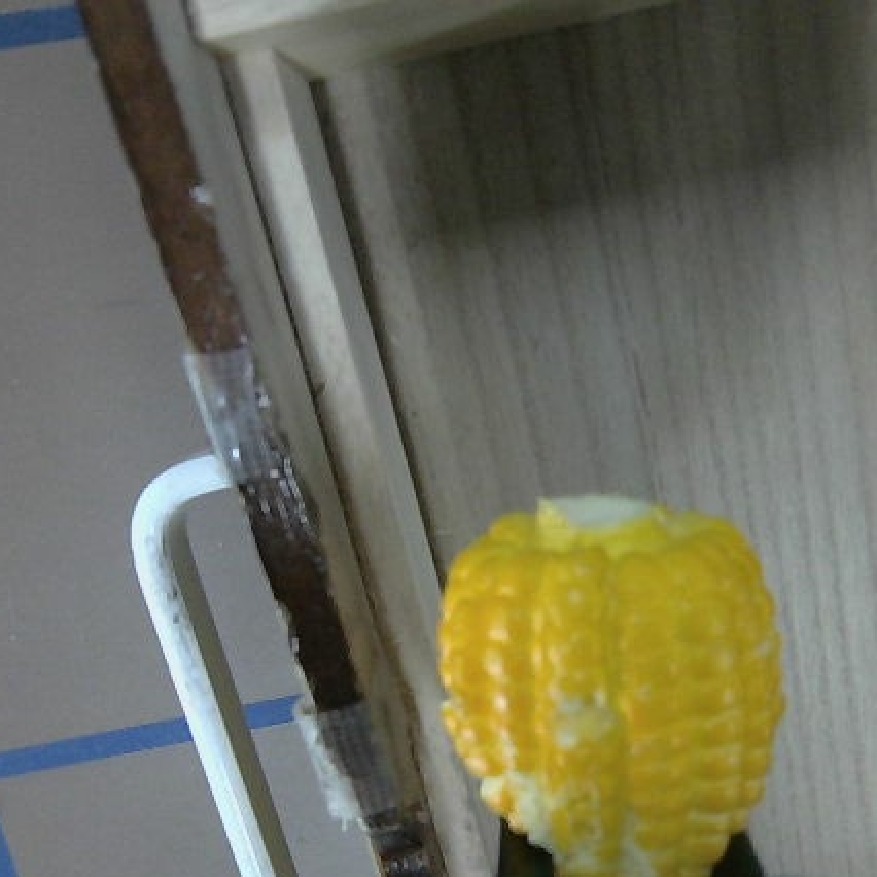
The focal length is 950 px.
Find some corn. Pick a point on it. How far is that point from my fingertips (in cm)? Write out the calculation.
Where the fingertips would meet: at (614, 840), depth ≈ 16.0 cm
Corn: at (610, 649), depth ≈ 12.0 cm
Ahead = object depth - fingertip depth = 12.0 - 16.0 = -4.0 cm
Right of the fingertips ≈ -0.4 cm
Down from the fingertips ≈ -3.8 cm
Distance = √(ahead² + right² + down²) = √((-4.0)² + (-0.4)² + (-3.8)²) = 5.5 cm
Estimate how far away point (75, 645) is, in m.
0.342
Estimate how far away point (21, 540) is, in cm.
33.2
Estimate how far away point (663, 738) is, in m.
0.120
